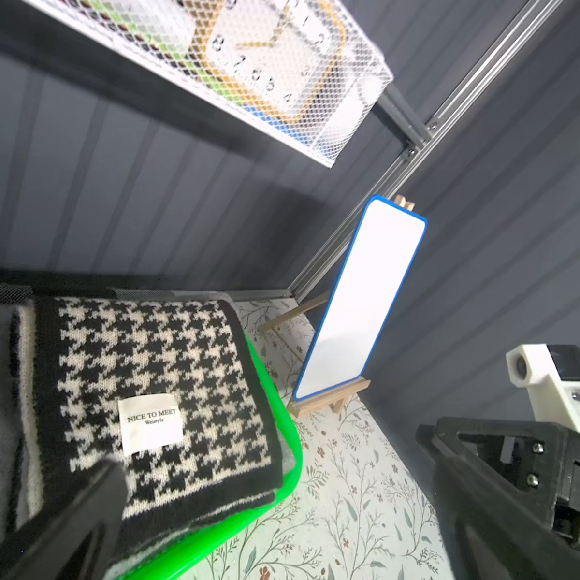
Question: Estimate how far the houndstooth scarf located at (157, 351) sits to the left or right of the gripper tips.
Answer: Left by 0.106 m.

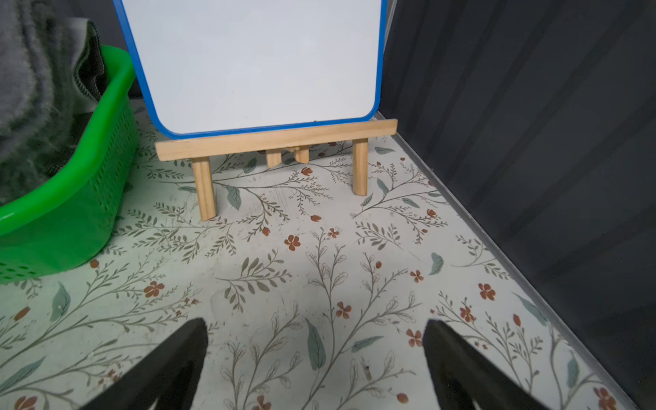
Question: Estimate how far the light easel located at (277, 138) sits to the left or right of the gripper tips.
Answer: Left by 0.040 m.

